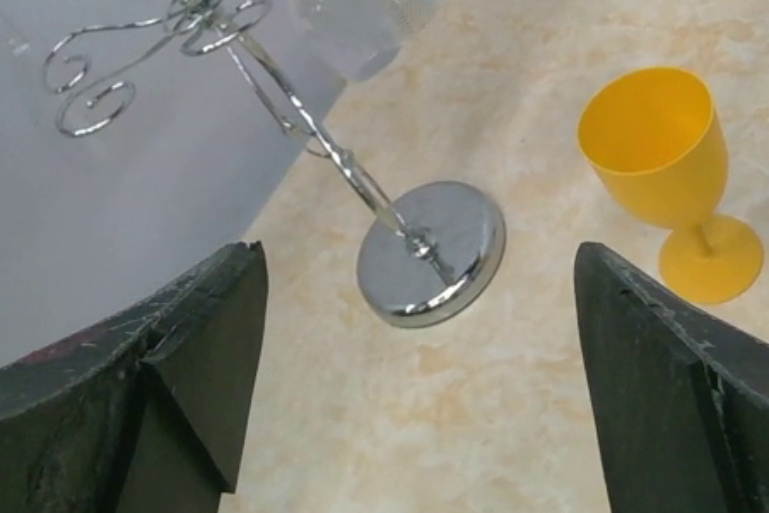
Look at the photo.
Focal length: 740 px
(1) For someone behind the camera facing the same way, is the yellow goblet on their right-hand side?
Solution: yes
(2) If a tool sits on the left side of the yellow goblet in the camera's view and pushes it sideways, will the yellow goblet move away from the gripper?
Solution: yes
